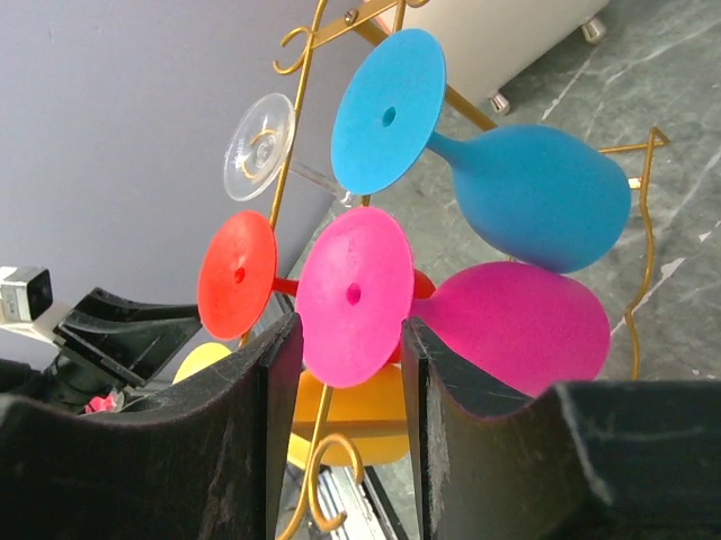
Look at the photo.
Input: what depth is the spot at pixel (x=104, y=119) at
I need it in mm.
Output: Approx. 604mm
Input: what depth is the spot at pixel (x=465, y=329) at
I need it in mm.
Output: Approx. 214mm
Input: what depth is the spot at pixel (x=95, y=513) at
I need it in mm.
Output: Approx. 43mm
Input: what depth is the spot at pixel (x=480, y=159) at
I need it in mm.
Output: Approx. 226mm
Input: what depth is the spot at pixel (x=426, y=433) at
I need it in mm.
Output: Approx. 84mm
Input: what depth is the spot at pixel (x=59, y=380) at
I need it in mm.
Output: Approx. 433mm
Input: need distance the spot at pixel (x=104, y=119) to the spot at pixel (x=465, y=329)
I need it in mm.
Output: Approx. 613mm
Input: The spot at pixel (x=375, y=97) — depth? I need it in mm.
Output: Approx. 203mm
